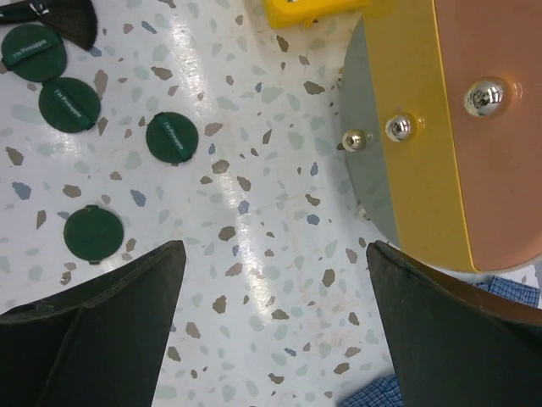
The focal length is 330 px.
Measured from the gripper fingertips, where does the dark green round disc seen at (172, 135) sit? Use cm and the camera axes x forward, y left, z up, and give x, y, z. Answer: (18.1, 10.3, 9.1)
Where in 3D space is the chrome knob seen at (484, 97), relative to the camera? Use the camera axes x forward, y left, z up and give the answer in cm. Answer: (17.9, -11.3, 6.1)
